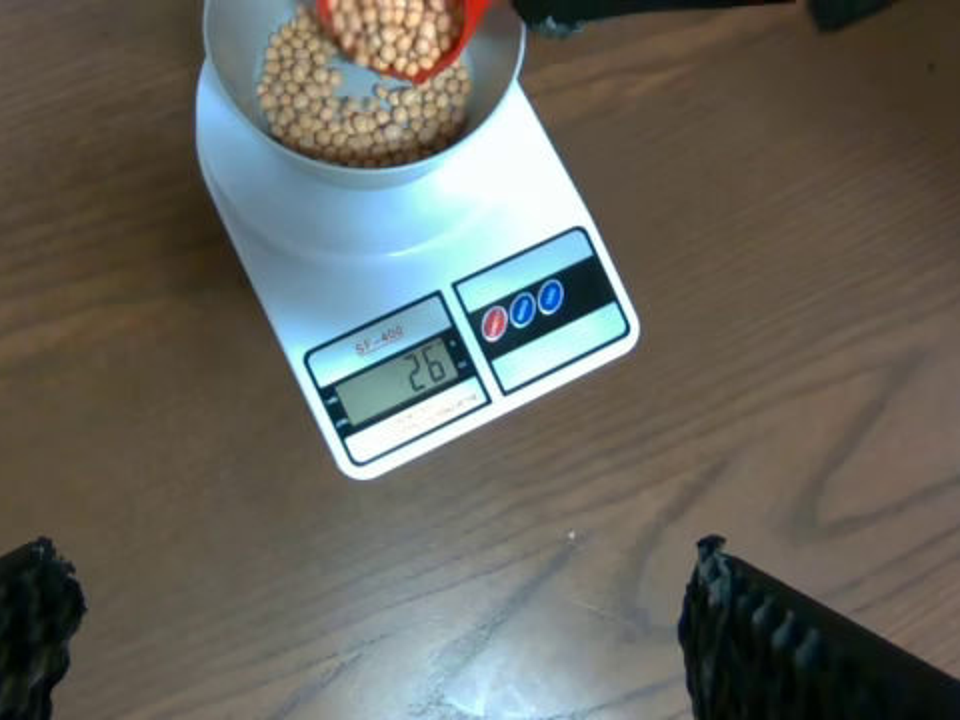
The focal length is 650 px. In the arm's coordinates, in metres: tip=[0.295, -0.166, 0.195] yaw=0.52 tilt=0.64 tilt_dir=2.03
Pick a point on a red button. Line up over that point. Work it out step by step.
Red button: at (497, 319)
Going straight down, the gripper lands at: (359, 515)
Offset right in the image ~ 0.059 m
Offset up in the image ~ 0.087 m
Image right, in the arm's axes = (cos(yaw), sin(yaw)) = (cos(0.52), sin(0.52)) = (0.868, 0.497)
Image up, in the arm's axes = (-sin(yaw), cos(yaw)) = (-0.497, 0.868)
Move = offset right * image right + offset up * image up = 0.059 * (0.868, 0.497) + 0.087 * (-0.497, 0.868) = (0.008, 0.105) m
Target = tip + move = (0.295, -0.166) + (0.008, 0.105) = (0.303, -0.061) m
Length of the move = sqrt(0.008**2 + 0.105**2) = 0.105 m
Already lined up (within 0.02 m)? 0.105 >= 0.02, so no
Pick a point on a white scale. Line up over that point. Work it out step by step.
White scale: at (441, 289)
Going straight down, the gripper lands at: (359, 515)
Offset right in the image ~ 0.034 m
Offset up in the image ~ 0.099 m
Image right, in the arm's axes = (cos(yaw), sin(yaw)) = (cos(0.52), sin(0.52)) = (0.868, 0.497)
Image up, in the arm's axes = (-sin(yaw), cos(yaw)) = (-0.497, 0.868)
Move = offset right * image right + offset up * image up = 0.034 * (0.868, 0.497) + 0.099 * (-0.497, 0.868) = (-0.020, 0.103) m
Target = tip + move = (0.295, -0.166) + (-0.020, 0.103) = (0.275, -0.063) m
Length of the move = sqrt((-0.020)**2 + 0.103**2) = 0.105 m
Already lined up (within 0.02 m)? 0.105 >= 0.02, so no
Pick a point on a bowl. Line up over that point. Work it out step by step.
Bowl: at (497, 67)
Going straight down, the gripper lands at: (359, 515)
Offset right in the image ~ 0.050 m
Offset up in the image ~ 0.178 m
Image right, in the arm's axes = (cos(yaw), sin(yaw)) = (cos(0.52), sin(0.52)) = (0.868, 0.497)
Image up, in the arm's axes = (-sin(yaw), cos(yaw)) = (-0.497, 0.868)
Move = offset right * image right + offset up * image up = 0.050 * (0.868, 0.497) + 0.178 * (-0.497, 0.868) = (-0.045, 0.179) m
Target = tip + move = (0.295, -0.166) + (-0.045, 0.179) = (0.250, 0.013) m
Length of the move = sqrt((-0.045)**2 + 0.179**2) = 0.185 m
Already lined up (within 0.02 m)? 0.185 >= 0.02, so no
